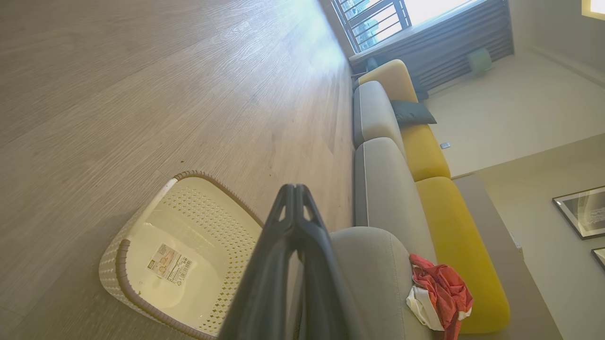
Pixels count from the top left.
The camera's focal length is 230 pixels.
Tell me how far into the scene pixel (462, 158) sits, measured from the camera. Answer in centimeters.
about 244.0 cm
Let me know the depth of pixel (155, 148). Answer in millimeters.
about 539 mm
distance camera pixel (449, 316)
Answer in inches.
about 22.5 in
